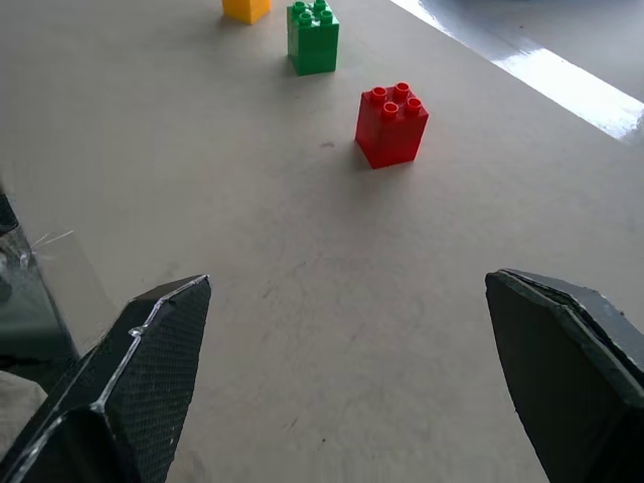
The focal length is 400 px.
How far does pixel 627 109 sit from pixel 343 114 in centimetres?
20.8

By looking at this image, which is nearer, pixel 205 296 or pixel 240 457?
pixel 205 296

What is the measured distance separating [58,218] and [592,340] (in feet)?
0.808

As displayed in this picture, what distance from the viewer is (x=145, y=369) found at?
6.7 cm

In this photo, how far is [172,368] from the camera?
0.077 metres

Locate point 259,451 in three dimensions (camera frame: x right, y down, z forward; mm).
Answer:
(-24, 84, 158)

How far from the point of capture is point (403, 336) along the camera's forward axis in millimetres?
185

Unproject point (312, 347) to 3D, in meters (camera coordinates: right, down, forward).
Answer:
(-0.003, 0.048, 0.182)

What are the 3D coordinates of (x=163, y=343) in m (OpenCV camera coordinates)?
(-0.029, 0.019, 0.074)

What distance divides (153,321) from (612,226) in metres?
0.245

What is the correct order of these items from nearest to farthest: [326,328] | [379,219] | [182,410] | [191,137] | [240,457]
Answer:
[182,410], [240,457], [326,328], [379,219], [191,137]

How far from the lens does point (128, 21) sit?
330mm

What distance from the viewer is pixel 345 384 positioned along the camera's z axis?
173 mm

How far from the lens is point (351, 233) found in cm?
21.8

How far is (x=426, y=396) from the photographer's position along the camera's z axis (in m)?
0.170

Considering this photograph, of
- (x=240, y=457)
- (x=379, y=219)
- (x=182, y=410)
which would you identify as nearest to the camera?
(x=182, y=410)

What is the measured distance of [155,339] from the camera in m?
0.071

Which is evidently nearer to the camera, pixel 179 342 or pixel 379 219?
pixel 179 342

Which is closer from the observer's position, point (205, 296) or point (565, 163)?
point (205, 296)

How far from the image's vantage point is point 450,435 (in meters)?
0.161

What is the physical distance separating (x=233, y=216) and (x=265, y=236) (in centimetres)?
2.3

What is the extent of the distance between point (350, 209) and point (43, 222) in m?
0.171

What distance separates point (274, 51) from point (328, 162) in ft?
0.423
